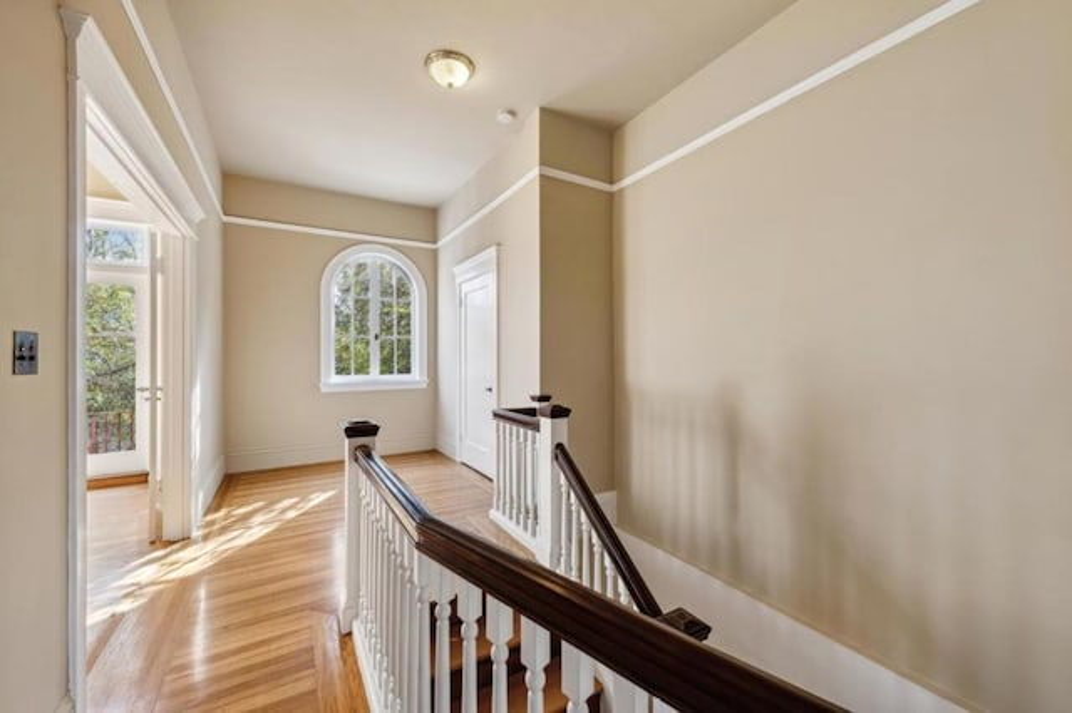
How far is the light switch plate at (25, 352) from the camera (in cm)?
113.3
